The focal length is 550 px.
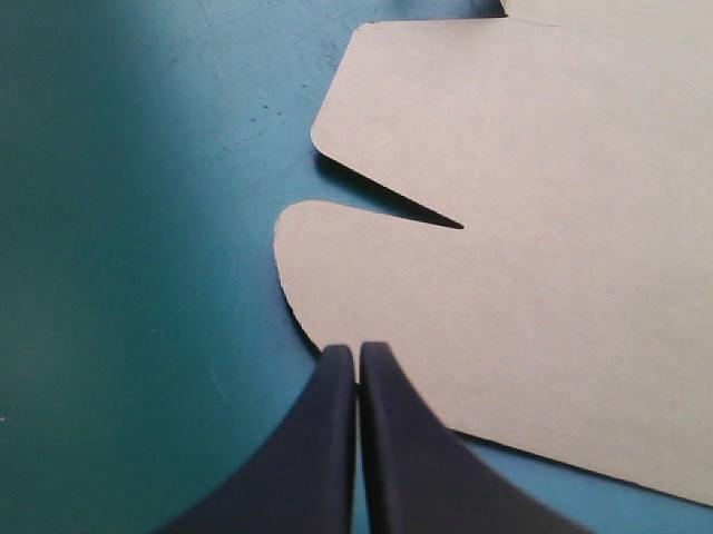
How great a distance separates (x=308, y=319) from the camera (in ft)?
0.803

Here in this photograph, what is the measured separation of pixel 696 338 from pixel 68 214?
11.60 inches

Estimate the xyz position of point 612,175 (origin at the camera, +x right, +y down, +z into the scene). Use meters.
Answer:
(0.135, -0.033, 0.288)

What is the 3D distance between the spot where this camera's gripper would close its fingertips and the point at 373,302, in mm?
130

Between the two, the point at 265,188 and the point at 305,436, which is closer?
the point at 305,436

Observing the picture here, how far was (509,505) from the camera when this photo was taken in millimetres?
62

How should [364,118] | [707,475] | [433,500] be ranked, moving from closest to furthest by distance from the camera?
[433,500] → [707,475] → [364,118]

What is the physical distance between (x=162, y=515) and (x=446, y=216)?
0.177 meters

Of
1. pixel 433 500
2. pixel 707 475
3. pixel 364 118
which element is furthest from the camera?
pixel 364 118

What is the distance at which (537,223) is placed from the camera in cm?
27.3

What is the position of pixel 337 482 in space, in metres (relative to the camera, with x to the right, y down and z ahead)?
(-0.002, 0.030, 0.069)

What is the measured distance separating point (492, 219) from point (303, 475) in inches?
8.67

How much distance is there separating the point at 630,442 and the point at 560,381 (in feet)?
0.107

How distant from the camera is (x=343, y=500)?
0.066 meters

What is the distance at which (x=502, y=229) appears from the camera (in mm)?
270

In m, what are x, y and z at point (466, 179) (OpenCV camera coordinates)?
(0.059, -0.031, 0.286)

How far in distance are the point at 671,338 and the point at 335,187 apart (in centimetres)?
16.8

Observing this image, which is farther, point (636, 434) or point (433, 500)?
point (636, 434)

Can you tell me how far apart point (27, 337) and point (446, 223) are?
19.7 centimetres

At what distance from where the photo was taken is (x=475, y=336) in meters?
0.241

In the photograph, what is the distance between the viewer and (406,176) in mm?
287

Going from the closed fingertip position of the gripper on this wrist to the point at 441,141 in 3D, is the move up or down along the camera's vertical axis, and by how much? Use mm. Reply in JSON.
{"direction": "up", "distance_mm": 85}

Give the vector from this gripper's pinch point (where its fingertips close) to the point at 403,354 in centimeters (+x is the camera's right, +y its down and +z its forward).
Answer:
(2.1, 1.8, 11.6)

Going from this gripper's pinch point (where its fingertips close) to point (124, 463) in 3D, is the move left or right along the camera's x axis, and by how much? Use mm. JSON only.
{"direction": "left", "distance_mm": 89}

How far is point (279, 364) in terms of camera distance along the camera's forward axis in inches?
9.22

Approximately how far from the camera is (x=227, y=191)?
10.99 inches

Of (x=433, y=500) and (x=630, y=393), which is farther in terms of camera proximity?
(x=630, y=393)
